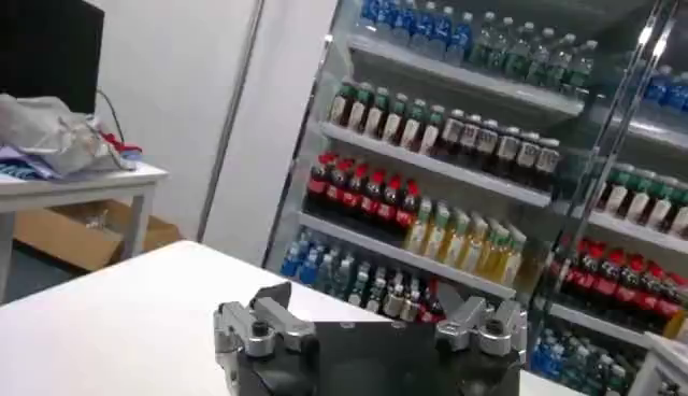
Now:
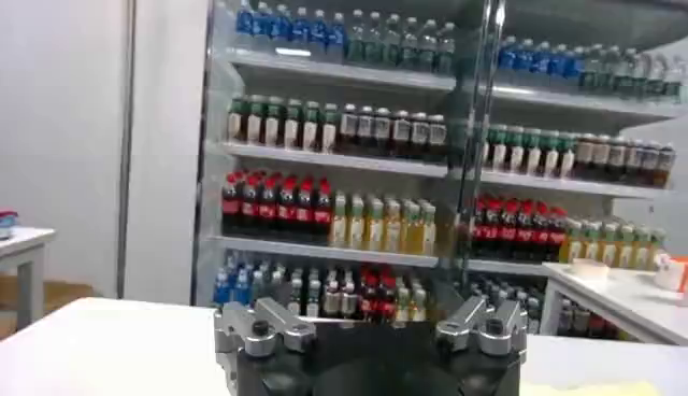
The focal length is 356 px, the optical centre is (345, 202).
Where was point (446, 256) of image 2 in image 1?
[527, 293]
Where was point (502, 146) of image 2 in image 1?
[623, 189]
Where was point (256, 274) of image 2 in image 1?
[326, 258]
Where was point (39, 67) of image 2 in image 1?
[181, 26]
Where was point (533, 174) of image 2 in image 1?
[654, 228]
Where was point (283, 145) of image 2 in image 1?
[380, 138]
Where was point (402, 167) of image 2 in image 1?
[500, 186]
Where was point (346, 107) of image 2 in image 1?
[454, 111]
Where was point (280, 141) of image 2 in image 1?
[379, 133]
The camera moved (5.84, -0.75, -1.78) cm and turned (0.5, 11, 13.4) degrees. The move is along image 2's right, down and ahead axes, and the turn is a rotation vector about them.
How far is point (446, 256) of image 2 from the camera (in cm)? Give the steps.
Same point in image 1: (527, 293)
Lens distortion: small
With the camera's turn undone = (527, 293) rotated by (-0.5, -11, -13.4) degrees = (463, 255)
Disparity in x = 463 - 446 = 17 px
Pixels from centre = 463 - 345 = 118 px
Depth = (focal length · move right - pixels from centre · move ahead) / disparity = (356 · 5.84 - 118 · (-1.78)) / 17 = (2079.04 - (-210.04)) / 17 = 2289.08 / 17 = 134.7 cm
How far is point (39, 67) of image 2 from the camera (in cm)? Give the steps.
Same point in image 1: (181, 26)
Lens distortion: small
With the camera's turn undone = (181, 26) rotated by (-0.5, -11, -13.4) degrees = (47, 64)
Disparity in x = 47 - 39 = 8 px, too small to triangulate
Depth by eye ≈ 186.7 cm
